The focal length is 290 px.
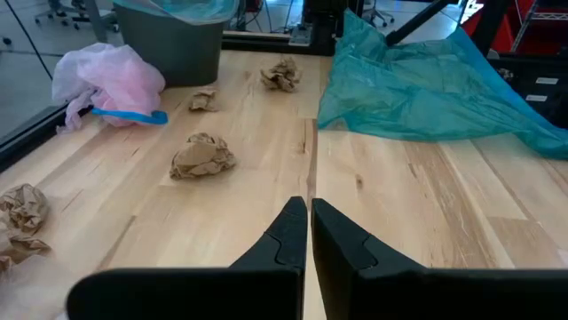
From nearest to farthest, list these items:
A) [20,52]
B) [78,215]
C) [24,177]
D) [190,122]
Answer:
[78,215] → [24,177] → [190,122] → [20,52]

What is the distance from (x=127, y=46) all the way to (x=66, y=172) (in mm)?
197

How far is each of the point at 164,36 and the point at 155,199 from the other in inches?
11.32

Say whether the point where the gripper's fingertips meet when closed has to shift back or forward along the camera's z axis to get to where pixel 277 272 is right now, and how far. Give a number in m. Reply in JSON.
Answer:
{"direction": "back", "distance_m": 0.074}

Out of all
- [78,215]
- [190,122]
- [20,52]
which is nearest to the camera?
[78,215]

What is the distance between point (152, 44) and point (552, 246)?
562 millimetres

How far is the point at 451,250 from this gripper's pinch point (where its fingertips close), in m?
0.209

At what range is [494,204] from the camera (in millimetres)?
302

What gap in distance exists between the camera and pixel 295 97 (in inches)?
19.63

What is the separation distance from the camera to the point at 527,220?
0.935 feet

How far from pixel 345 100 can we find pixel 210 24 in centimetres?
24.6

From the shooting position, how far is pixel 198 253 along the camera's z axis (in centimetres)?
24.1

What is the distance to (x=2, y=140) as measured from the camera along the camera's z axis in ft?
1.144

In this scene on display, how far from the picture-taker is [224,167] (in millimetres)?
324

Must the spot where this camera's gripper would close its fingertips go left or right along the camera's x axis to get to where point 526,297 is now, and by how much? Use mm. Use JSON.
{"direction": "right", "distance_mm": 20}

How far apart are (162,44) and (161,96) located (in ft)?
0.273

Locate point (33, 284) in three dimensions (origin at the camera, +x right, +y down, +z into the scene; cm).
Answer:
(-19.2, 9.2, 21.6)

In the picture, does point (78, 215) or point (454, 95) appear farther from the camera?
point (454, 95)

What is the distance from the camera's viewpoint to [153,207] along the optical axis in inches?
10.97

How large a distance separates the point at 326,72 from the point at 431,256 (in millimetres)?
442

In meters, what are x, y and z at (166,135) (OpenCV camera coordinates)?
(-0.163, -0.037, 0.390)

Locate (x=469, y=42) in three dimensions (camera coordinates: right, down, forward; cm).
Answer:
(40.9, -27.0, 63.7)

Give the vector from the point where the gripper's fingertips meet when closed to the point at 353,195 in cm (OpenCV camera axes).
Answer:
(6.1, 1.5, 19.4)

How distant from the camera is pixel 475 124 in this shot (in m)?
0.414

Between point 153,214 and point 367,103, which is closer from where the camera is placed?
point 153,214

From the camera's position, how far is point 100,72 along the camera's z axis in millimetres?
380

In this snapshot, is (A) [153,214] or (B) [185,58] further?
(B) [185,58]
